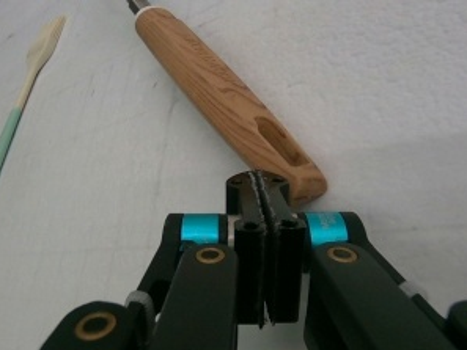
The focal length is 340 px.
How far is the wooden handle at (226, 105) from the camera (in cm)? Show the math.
Actual size ≈ 1.7 cm
Edges: (209, 122), (247, 87)
Size in pixels = sqrt((247 - 209)^2 + (122 - 87)^2) = 52 px
Distance from the camera = focal length * actual size / size in pixels = 340 * 1.7 / 52 = 11.1 cm
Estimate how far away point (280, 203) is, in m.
0.08
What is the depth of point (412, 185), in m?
0.09
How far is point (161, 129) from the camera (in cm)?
16.3
